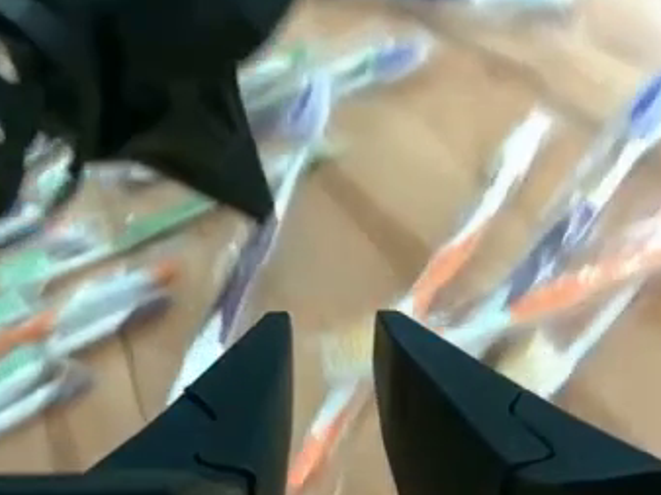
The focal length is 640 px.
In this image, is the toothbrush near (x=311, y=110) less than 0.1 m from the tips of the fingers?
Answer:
No.
